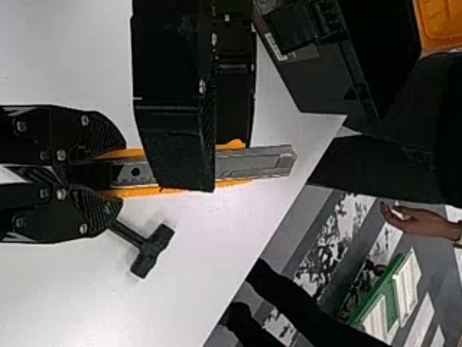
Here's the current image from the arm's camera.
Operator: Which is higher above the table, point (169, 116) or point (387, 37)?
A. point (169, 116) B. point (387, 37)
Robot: A
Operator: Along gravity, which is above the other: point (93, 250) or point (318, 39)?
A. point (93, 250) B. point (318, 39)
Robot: B
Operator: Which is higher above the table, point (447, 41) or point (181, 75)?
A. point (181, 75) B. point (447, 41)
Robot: A
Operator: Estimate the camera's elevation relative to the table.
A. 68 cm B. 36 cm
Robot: B
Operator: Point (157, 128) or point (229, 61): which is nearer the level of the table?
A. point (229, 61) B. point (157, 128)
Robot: A
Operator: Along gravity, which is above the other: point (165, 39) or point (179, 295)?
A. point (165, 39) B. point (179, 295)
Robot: A
